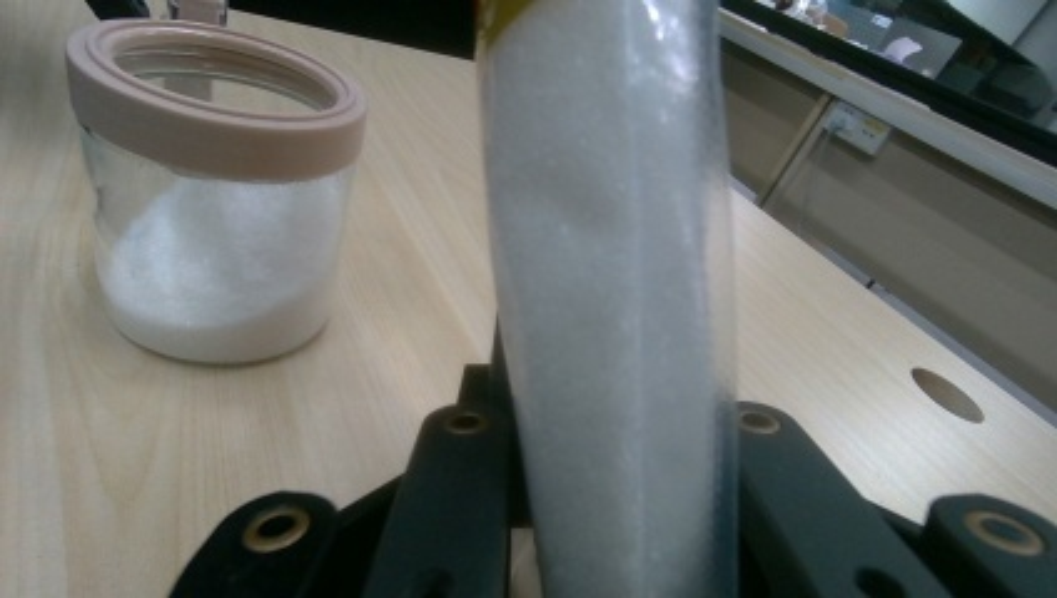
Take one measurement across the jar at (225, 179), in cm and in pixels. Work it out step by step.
True size ≈ 7.6 cm
Edges: (99, 200), (357, 158)
Size in pixels = √((357 − 99)² + (200 − 158)²) = 261 px
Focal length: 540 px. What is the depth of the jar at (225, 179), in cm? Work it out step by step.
Distance from the camera = focal length × true size / size in pixels = 540 × 7.6 / 261 = 15.7 cm
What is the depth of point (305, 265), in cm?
18.4
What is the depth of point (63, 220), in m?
0.221
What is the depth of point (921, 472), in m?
0.283
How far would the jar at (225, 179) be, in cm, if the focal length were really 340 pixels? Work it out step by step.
Distance from the camera = focal length × true size / size in pixels = 340 × 7.6 / 261 = 9.9 cm
